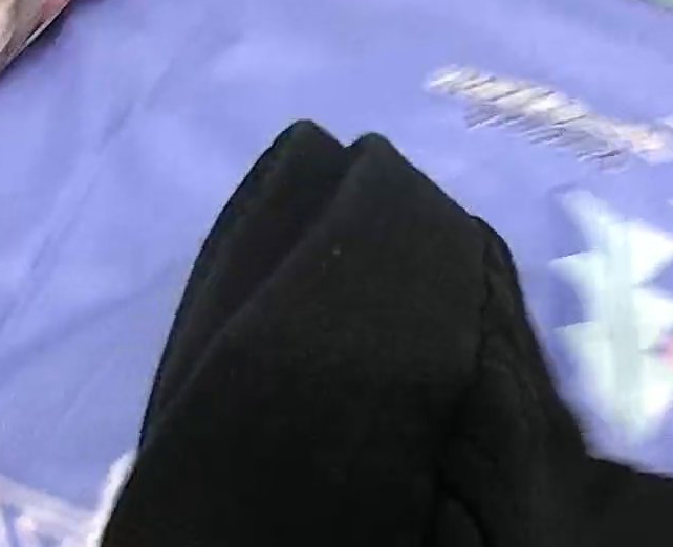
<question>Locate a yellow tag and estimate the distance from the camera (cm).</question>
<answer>Not in view.</answer>
<question>Who's farther from the camera here, the spot at pixel (50, 48) or the spot at pixel (51, 238)?</question>
<answer>The spot at pixel (50, 48).</answer>
<question>Okay, how far behind the spot at pixel (55, 480) does the spot at pixel (193, 132) sit? In cm, please.</question>
<answer>13.9 cm.</answer>
<question>Point to the limp peaked drape, then give the depth in cm.</question>
<answer>(330, 379), 14.0 cm</answer>
